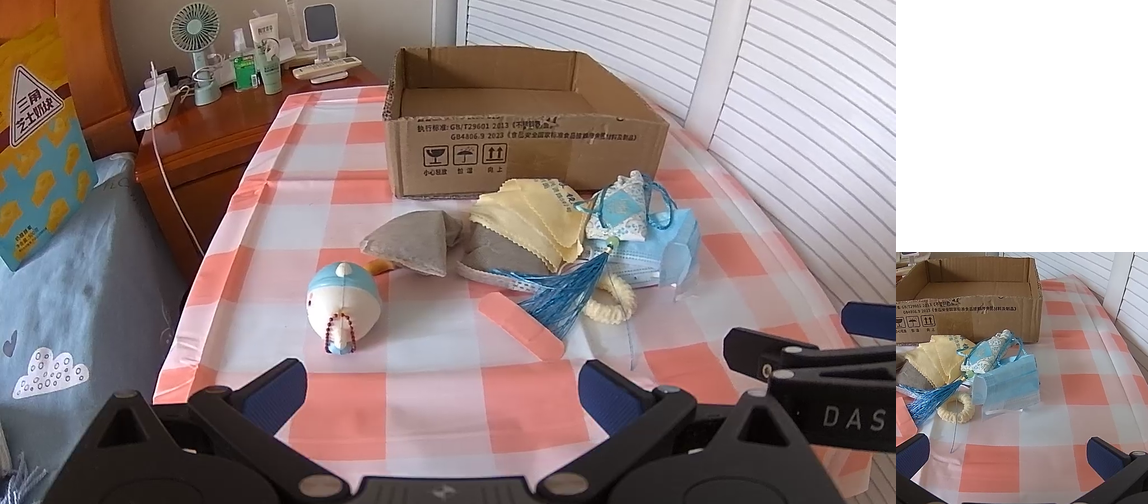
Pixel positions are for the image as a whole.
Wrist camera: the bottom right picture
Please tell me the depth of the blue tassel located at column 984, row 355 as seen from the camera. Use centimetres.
28 cm, roughly.
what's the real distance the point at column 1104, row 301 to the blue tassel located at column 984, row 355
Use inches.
Around 14 in.
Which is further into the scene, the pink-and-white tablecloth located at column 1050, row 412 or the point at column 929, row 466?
The pink-and-white tablecloth located at column 1050, row 412, by depth.
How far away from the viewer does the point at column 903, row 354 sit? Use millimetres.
The point at column 903, row 354 sits about 319 mm away.
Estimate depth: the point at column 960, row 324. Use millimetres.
336 mm or so.
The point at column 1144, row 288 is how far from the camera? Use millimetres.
Somewhere near 401 mm.
